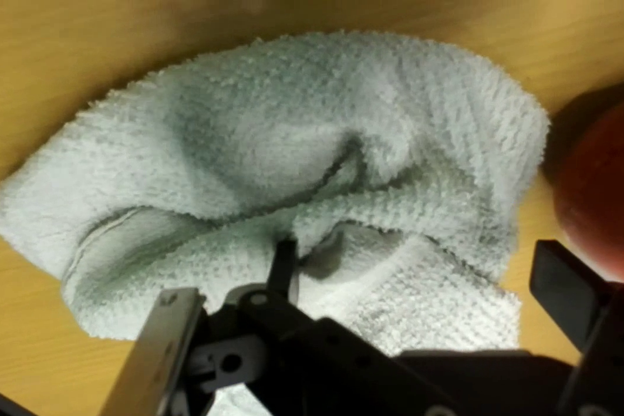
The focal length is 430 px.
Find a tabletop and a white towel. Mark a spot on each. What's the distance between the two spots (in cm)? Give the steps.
Tabletop: at (24, 100), depth ≈ 14.6 cm
White towel: at (317, 100), depth ≈ 13.6 cm
Difference across the image ≈ 10.0 cm
Depth difference = 14.6 - 13.6 = 1.0 cm
Total distance = √(difference across the image² + depth difference²) = √(10.0² + 1.0²) = 10.0 cm
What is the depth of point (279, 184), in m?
0.157
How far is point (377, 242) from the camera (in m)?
0.154
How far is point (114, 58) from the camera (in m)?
0.141
